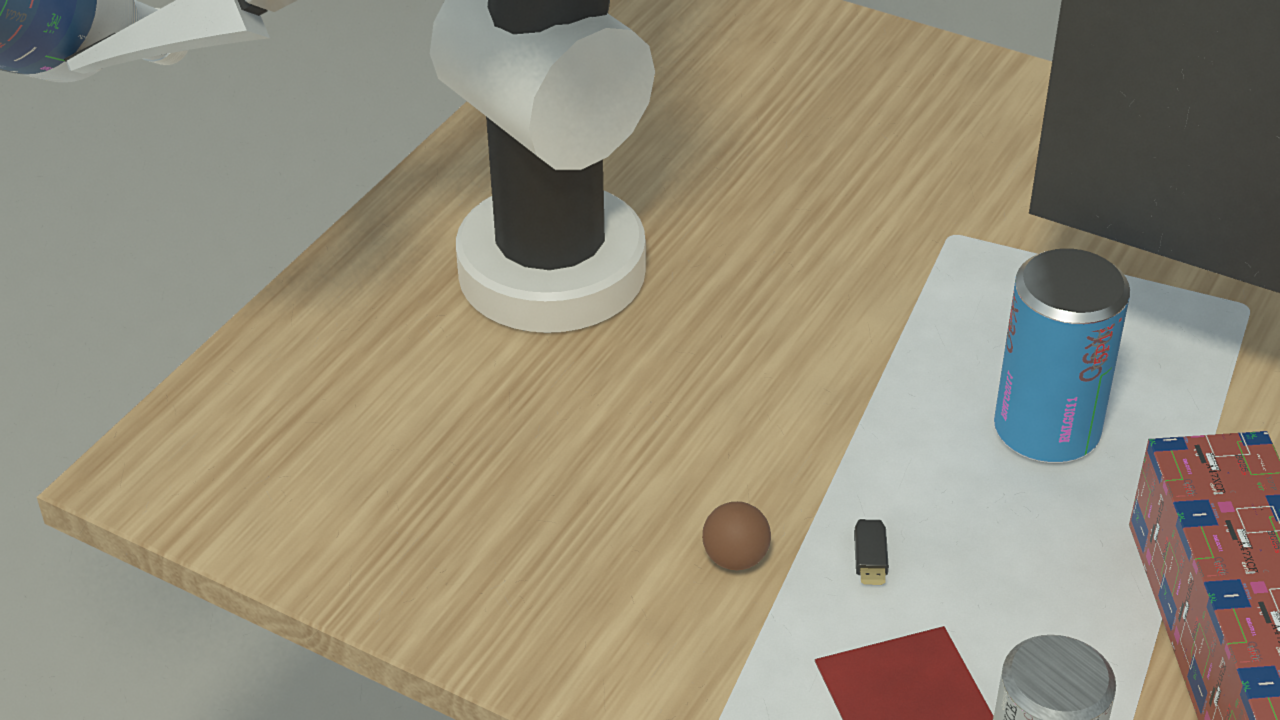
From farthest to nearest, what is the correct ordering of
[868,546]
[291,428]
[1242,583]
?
1. [291,428]
2. [868,546]
3. [1242,583]

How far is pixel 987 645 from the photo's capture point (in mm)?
1130

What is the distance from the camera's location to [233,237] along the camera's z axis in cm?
265.6

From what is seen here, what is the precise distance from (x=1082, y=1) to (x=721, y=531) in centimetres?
35.8

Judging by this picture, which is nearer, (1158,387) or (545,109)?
(545,109)

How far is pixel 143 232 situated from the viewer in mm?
2666

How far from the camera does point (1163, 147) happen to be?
45.34 inches

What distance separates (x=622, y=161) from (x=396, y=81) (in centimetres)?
151.1

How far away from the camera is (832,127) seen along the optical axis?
4.904 ft

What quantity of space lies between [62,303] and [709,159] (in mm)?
1348

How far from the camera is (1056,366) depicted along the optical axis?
1.176 m

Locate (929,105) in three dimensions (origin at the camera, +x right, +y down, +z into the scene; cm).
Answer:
(21.7, -19.1, 151.4)

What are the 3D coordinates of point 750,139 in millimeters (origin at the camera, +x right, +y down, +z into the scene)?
(81, -162, 1485)

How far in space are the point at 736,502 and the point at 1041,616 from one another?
7.25 inches

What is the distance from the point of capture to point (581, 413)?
127.3 cm

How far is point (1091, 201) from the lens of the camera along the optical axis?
1.200 m
